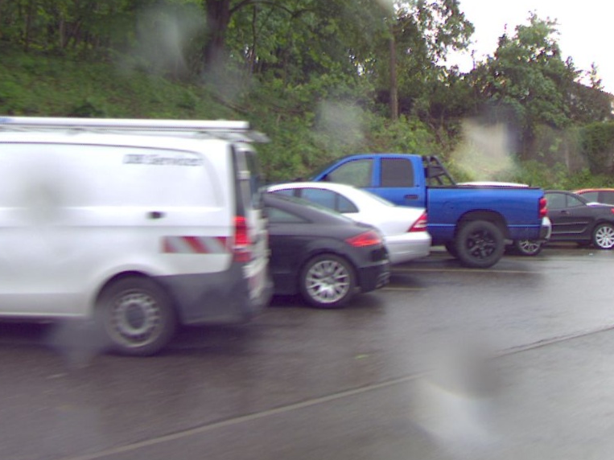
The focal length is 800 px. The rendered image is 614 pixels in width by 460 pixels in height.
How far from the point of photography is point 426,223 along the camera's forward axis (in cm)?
1437

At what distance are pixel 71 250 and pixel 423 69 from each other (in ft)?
120

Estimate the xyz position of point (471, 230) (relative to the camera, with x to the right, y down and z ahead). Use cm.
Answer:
(285, -1, 1417)

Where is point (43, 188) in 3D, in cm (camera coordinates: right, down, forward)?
(-226, -34, 671)

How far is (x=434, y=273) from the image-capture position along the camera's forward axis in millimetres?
13312

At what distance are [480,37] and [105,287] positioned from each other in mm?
36180

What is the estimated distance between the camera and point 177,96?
21.7 m

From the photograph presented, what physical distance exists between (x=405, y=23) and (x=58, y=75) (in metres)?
23.1

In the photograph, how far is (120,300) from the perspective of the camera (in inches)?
263

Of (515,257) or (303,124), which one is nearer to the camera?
(515,257)

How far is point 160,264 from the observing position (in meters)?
6.61

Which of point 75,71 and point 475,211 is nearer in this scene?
point 475,211

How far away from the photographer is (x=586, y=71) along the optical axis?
42.8 metres

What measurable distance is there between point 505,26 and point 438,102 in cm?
507

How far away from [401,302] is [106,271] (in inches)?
169

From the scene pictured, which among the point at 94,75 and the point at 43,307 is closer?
the point at 43,307

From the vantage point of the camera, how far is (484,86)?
39.9 m

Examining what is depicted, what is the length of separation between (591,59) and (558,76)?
6.23 ft

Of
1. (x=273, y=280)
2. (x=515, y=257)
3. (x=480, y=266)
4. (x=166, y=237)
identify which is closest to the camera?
(x=166, y=237)

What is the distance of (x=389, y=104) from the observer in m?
41.2

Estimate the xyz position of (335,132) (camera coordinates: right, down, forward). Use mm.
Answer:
(896, -3060, 25759)

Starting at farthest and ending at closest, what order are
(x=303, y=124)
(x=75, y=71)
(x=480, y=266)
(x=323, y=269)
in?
(x=303, y=124)
(x=75, y=71)
(x=480, y=266)
(x=323, y=269)

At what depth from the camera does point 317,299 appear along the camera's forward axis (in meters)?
9.35
